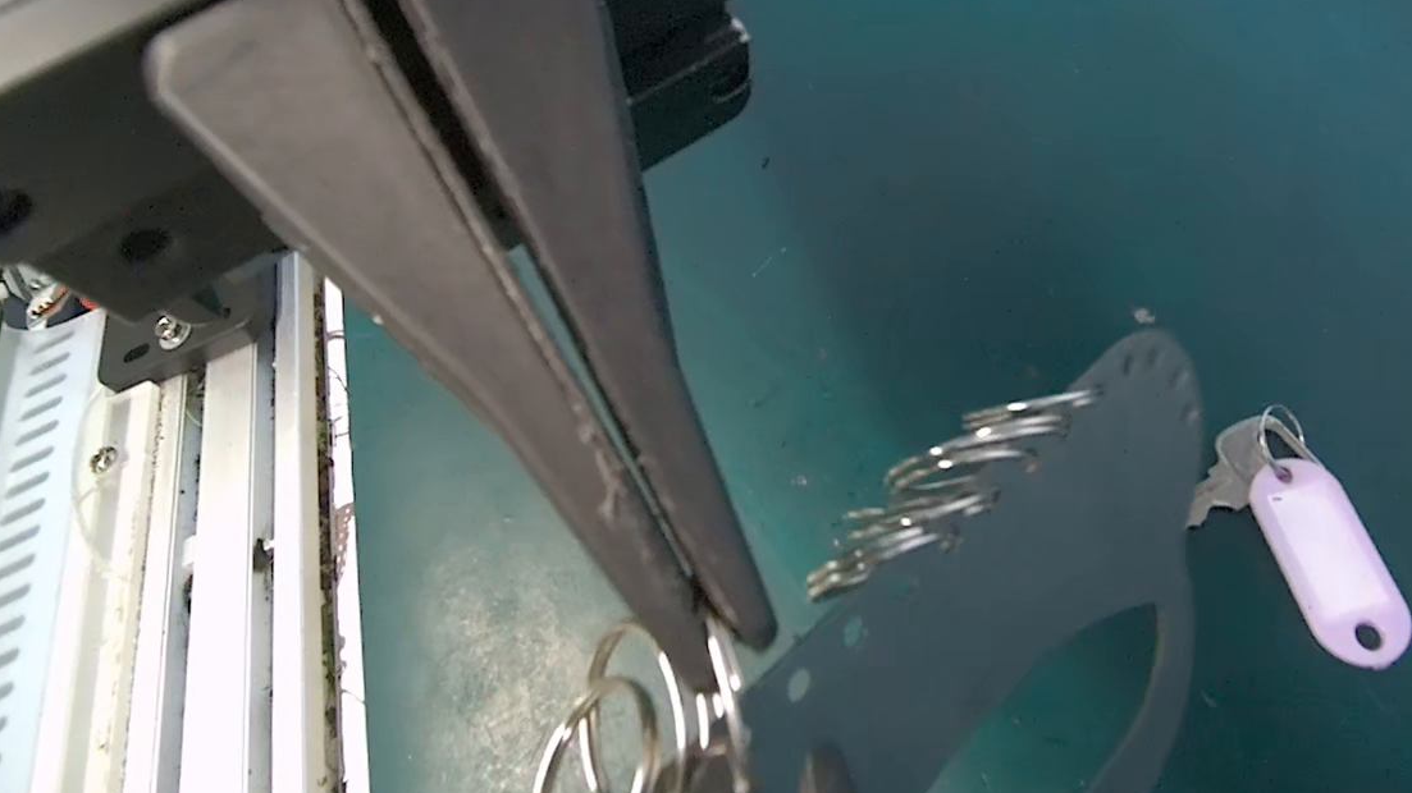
### So how far away from us is the pale white oblong plastic tag in this picture? A rough figure will do. Spell it out.
Twenty-two centimetres.

### How wide should I open the fingers to get around the pale white oblong plastic tag? A rough figure will do. Spell it out.
Two centimetres.

